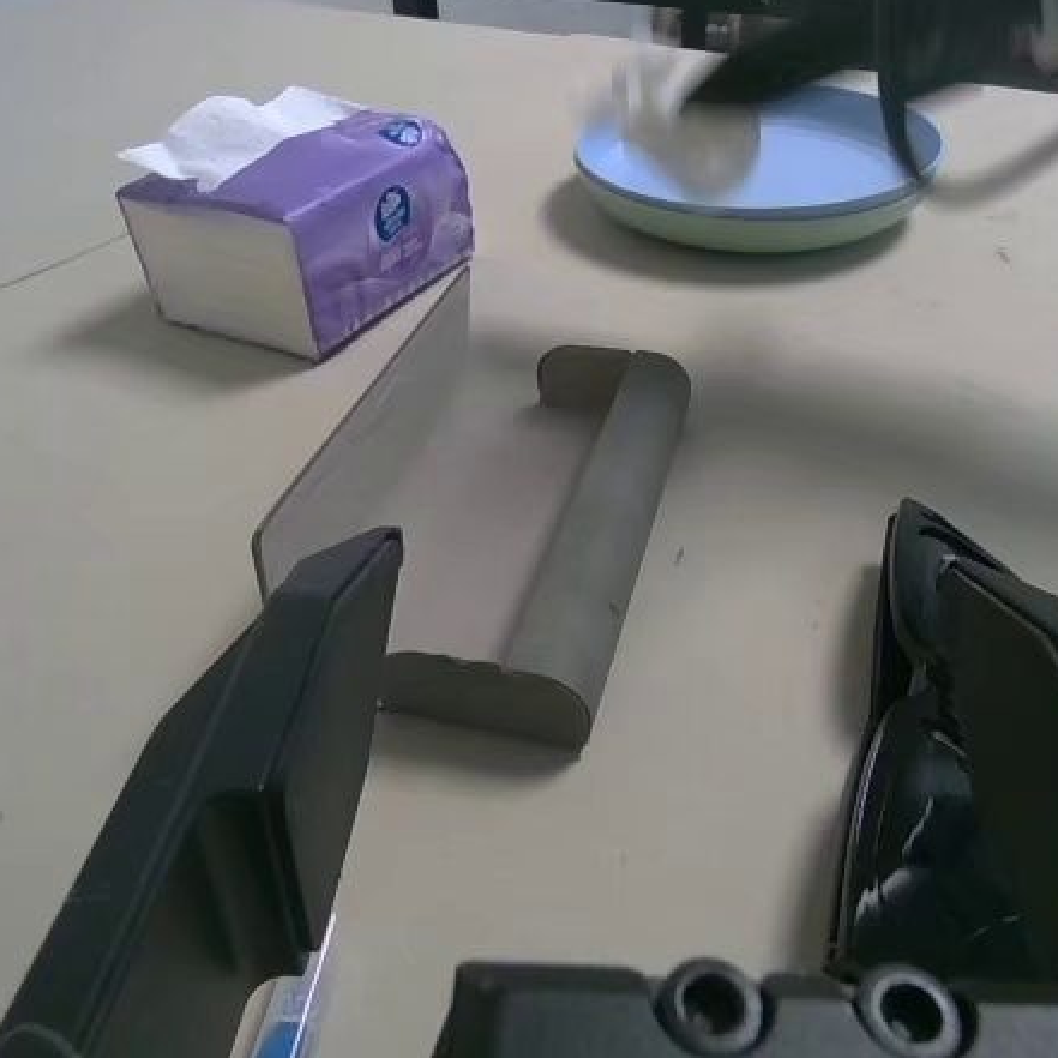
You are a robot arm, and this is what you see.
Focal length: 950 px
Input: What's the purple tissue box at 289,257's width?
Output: 8.6 cm
